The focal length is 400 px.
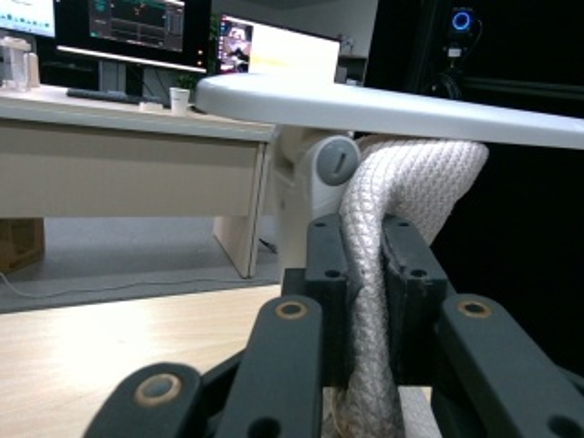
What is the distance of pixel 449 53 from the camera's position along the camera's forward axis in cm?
133.5

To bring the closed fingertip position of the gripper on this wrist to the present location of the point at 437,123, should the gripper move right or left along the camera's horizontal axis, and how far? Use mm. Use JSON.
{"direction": "right", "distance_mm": 20}

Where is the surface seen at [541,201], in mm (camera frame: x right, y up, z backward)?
(746, 52, -1122)

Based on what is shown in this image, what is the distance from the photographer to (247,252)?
1937 millimetres

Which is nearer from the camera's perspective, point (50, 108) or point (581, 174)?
point (581, 174)

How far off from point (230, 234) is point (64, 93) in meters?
0.95

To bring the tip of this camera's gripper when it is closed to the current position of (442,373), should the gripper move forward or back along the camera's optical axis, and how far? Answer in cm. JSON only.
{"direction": "back", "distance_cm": 4.1}

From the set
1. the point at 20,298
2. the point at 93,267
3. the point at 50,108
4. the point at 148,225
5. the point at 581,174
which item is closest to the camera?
the point at 581,174

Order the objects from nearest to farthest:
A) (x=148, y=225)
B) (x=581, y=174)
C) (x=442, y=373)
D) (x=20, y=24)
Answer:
(x=442, y=373)
(x=581, y=174)
(x=148, y=225)
(x=20, y=24)

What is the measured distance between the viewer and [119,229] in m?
2.32

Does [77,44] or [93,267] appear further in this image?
[93,267]

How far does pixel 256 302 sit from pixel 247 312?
0.03m

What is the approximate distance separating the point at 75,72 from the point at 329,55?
9.621 ft

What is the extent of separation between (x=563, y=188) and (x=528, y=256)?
22.5 centimetres

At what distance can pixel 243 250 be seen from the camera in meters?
1.98

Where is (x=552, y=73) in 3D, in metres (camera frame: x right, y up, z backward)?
(0.758, 0.424, -1.087)

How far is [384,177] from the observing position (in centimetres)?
9.7

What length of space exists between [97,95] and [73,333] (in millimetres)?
1471

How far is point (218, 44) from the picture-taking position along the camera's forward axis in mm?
1900

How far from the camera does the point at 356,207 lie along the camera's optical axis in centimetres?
9.6

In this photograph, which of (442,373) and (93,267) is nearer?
(442,373)

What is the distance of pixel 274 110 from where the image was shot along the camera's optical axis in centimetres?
10.0

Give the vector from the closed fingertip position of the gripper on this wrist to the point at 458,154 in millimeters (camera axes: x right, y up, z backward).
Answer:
(30, 27, -2)

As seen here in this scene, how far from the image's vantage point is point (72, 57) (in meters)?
1.74

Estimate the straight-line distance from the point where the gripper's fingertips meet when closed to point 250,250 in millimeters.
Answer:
1837

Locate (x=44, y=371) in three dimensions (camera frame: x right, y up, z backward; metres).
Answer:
(-0.241, -0.149, -0.406)

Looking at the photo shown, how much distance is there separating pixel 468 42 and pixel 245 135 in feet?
2.96
